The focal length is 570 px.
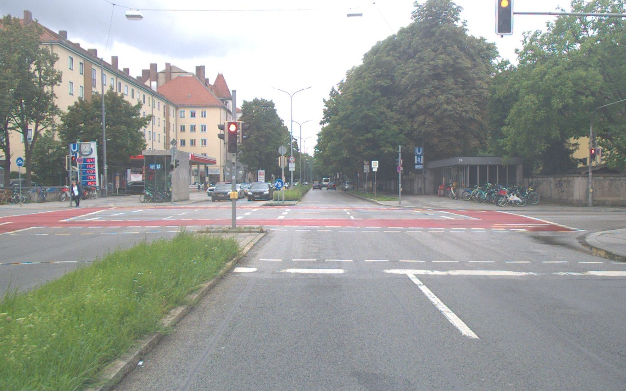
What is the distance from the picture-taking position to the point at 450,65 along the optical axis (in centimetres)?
5778

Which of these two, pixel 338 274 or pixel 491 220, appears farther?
pixel 491 220

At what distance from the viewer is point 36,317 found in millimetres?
4755

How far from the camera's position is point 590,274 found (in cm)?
951

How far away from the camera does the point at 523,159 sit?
42052 mm

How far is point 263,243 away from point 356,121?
40.7 metres

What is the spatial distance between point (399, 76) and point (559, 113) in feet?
79.0

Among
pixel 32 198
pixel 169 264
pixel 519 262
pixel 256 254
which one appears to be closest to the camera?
pixel 169 264

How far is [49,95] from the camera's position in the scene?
52.3 metres

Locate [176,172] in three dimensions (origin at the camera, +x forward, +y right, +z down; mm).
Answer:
(44646, -10582, -1685)

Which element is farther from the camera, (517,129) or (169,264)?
(517,129)

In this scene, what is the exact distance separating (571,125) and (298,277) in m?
31.0

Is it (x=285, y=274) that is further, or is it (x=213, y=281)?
(x=285, y=274)

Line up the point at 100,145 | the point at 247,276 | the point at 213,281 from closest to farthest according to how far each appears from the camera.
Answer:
the point at 213,281 < the point at 247,276 < the point at 100,145

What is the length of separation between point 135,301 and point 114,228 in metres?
15.1

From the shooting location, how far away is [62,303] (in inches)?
202

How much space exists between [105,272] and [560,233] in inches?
563

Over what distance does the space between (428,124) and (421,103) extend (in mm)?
1951

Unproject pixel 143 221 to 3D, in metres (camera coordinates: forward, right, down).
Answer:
(23.18, -6.81, 0.98)

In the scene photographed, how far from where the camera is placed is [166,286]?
6687 millimetres

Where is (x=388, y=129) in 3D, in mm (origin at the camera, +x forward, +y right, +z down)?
(54896, 7269, -6096)

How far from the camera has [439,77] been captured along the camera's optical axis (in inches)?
2272

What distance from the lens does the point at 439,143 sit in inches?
2116
